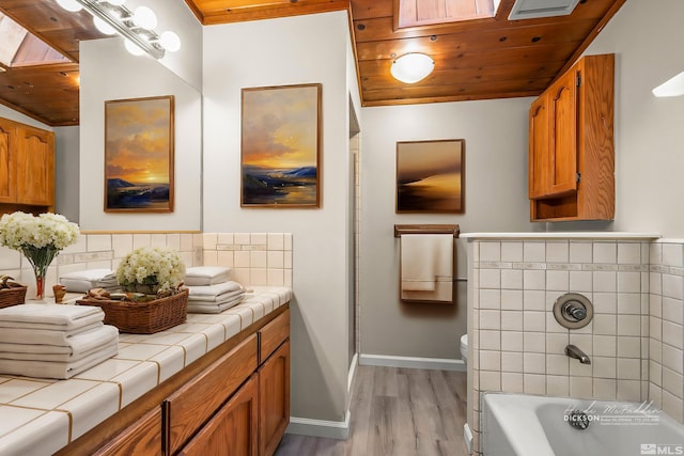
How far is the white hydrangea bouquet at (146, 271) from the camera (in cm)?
106.6
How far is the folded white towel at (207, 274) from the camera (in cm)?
144.1
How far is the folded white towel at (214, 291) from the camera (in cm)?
131.5
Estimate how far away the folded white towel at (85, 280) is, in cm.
124.0
